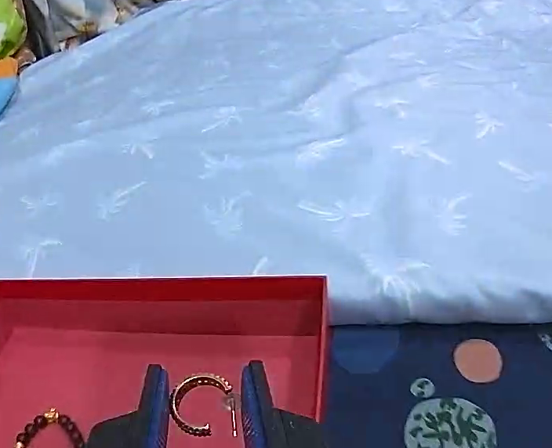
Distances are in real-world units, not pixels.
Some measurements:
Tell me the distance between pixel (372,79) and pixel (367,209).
approx. 0.252 meters
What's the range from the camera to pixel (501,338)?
approx. 0.273 meters
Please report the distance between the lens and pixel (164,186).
approx. 0.396 meters
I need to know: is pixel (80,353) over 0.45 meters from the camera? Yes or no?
no
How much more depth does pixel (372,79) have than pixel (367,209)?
approx. 0.194 meters
